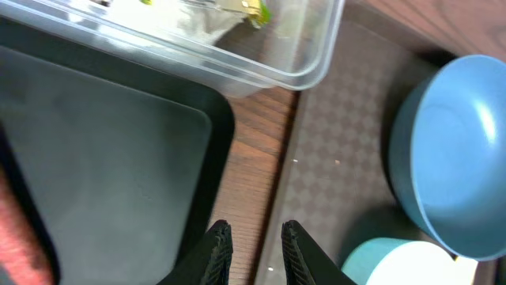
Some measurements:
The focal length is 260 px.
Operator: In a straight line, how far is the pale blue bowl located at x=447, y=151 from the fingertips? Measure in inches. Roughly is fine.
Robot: Around 12in.
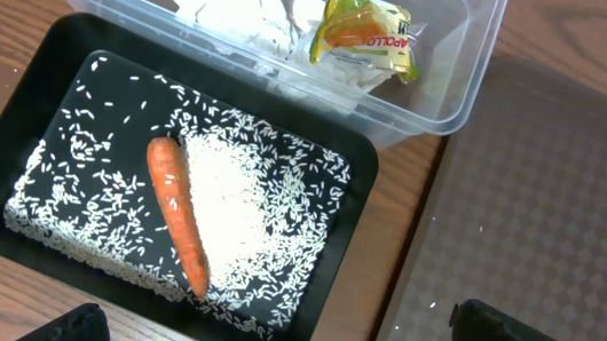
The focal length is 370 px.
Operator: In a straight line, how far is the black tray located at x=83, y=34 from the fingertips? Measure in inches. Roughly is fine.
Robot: Around 12in.
